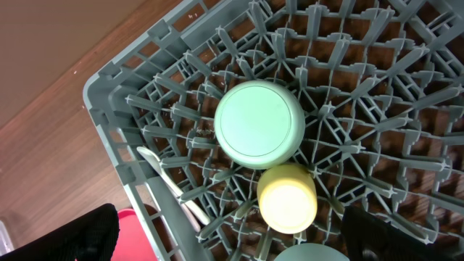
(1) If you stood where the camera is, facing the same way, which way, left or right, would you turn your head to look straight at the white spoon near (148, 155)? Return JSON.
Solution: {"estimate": "left"}
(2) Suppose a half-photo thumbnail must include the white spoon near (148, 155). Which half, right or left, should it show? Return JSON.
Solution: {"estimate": "left"}
